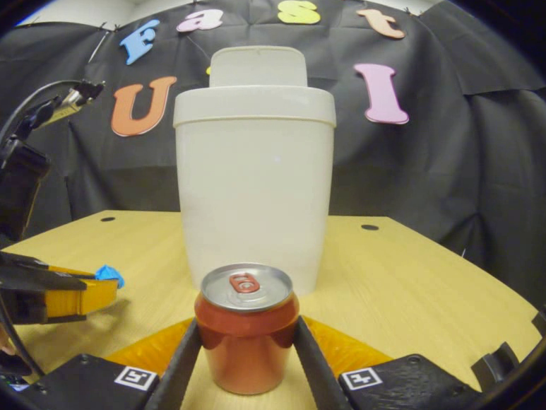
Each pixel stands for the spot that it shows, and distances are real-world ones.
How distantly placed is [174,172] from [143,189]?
161mm

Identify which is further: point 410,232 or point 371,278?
point 410,232

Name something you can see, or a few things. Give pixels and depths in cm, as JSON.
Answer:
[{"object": "garbage bin", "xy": [253, 188], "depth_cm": 25.2}, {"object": "red pop can", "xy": [246, 329], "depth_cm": 9.1}]

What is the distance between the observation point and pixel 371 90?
64.9cm

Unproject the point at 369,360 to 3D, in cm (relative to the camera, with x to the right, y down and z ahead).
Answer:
(4.7, 7.7, 7.1)

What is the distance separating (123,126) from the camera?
74.0 centimetres

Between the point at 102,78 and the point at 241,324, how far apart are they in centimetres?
130.0

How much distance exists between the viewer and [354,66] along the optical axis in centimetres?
65.2

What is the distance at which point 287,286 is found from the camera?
114mm

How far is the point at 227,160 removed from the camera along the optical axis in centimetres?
24.2

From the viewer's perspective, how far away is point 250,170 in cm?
24.6

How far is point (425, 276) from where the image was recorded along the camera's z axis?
32.1cm

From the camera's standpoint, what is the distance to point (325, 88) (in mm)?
686

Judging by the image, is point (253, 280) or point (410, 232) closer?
point (253, 280)

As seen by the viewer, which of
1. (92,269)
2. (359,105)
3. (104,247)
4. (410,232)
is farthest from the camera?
(359,105)

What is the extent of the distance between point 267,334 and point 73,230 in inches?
30.01

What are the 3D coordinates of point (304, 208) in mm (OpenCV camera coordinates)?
(36, 5, 263)

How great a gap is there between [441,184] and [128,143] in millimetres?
1237
